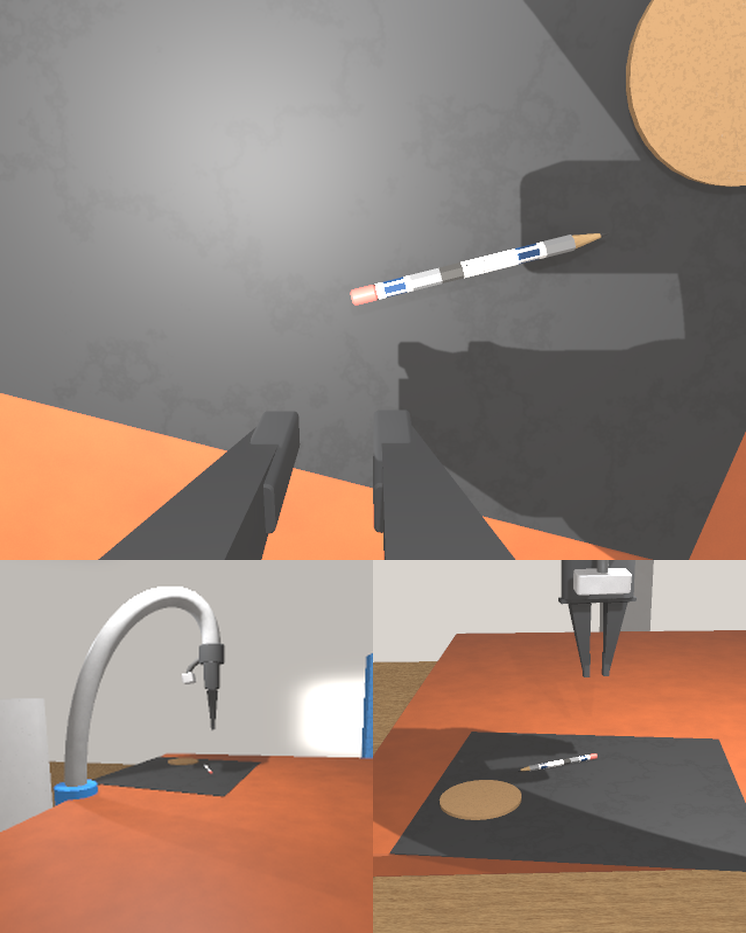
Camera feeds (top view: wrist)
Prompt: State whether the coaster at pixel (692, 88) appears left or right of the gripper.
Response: right

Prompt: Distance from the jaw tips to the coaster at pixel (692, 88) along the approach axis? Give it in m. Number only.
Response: 0.115

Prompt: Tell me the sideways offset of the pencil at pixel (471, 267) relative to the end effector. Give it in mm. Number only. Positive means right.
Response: 53

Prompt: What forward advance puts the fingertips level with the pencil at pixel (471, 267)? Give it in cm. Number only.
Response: 11.2

